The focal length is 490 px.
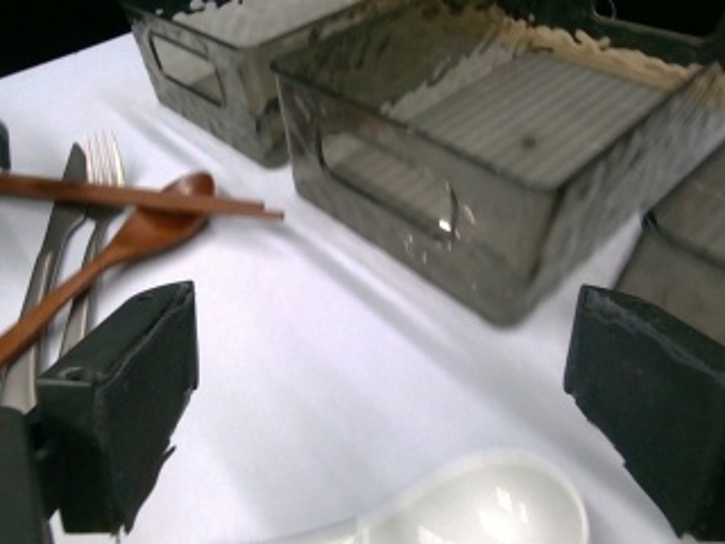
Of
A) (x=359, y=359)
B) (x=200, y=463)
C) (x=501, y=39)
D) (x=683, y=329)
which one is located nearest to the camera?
(x=683, y=329)

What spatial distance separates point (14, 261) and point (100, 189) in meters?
0.06

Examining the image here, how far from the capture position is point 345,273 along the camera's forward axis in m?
0.24

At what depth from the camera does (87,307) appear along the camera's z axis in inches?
9.08

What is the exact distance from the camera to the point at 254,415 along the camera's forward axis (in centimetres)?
19.3

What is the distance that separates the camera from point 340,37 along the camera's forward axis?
0.26 meters

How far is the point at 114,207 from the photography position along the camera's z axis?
11.29 inches

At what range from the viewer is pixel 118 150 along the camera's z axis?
305mm

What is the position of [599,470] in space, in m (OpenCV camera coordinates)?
(0.081, 0.068, 0.173)

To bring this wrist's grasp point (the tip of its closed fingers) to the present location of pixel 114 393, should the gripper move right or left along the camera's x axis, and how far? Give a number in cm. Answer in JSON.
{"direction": "left", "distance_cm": 3.4}

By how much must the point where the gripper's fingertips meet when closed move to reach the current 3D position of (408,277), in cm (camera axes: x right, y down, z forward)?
(2.0, -0.4, 12.5)

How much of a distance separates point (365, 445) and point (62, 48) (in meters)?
0.55

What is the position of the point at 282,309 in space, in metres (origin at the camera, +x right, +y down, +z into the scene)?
(-0.038, 0.018, 0.229)

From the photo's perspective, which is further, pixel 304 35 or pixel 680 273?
pixel 304 35

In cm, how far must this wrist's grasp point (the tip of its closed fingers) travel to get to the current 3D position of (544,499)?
8.8

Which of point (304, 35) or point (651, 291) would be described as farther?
point (304, 35)

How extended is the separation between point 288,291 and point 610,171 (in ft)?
0.47

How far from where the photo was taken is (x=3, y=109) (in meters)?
0.39

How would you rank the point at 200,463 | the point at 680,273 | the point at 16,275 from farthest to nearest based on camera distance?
the point at 16,275, the point at 200,463, the point at 680,273

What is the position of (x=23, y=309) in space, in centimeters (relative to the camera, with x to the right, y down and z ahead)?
(-16.6, 1.8, 23.0)

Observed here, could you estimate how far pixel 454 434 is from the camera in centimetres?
18.4

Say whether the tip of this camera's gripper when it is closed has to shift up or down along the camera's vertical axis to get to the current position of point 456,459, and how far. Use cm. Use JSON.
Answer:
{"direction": "down", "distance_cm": 6.0}

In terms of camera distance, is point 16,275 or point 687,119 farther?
point 16,275

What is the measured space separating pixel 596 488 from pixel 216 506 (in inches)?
5.12

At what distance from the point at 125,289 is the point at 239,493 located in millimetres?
125

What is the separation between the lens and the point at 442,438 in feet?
0.60

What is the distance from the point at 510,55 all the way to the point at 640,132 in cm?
23.0
